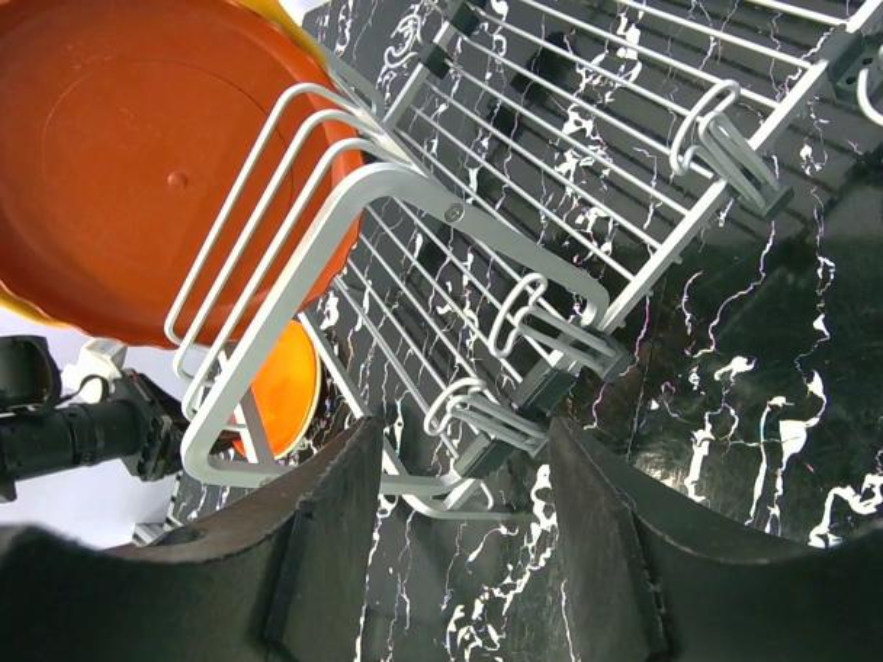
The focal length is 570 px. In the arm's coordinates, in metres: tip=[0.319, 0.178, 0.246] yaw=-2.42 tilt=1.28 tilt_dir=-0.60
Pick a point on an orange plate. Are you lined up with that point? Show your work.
Orange plate: at (137, 105)
Spot straight below the gripper: (730, 488)
Gap right in the image ≈ -0.141 m
Gap up in the image ≈ 0.152 m
Image right, in the arm's axes = (cos(yaw), sin(yaw)) = (cos(-2.42), sin(-2.42)) = (-0.751, -0.661)
Image up, in the arm's axes = (-sin(yaw), cos(yaw)) = (0.661, -0.751)
Move = gap right × image right + gap up × image up = -0.141 × (-0.751, -0.661) + 0.152 × (0.661, -0.751) = (0.206, -0.021) m
Goal = tip + move = (0.319, 0.178) + (0.206, -0.021) = (0.525, 0.157) m
Length of the move = √(0.206² + (-0.021)²) = 0.207 m
Lined up (within 0.02 m)? 0.207 ≥ 0.02, so no
